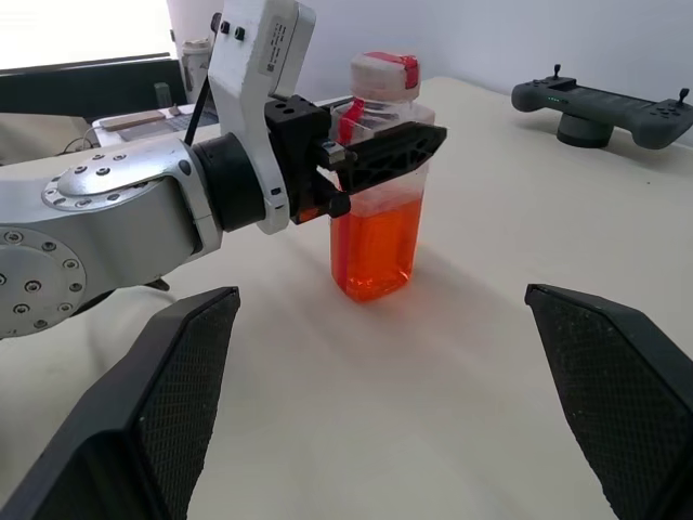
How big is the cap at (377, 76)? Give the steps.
Physical size ≈ 3.5 cm
Endpoints: (352, 76), (419, 76)
Size in pixels = 419 - 352 = 67 px
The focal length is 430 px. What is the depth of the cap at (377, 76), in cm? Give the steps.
Depth = focal length × physical size / size in pixels = 430 × 3.5 / 67 = 22.5 cm
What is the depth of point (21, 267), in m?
0.175
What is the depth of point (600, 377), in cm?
7.5
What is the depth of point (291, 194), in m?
0.220
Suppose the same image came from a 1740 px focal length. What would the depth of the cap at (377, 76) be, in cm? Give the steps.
Depth = focal length × physical size / size in pixels = 1740 × 3.5 / 67 = 90.9 cm
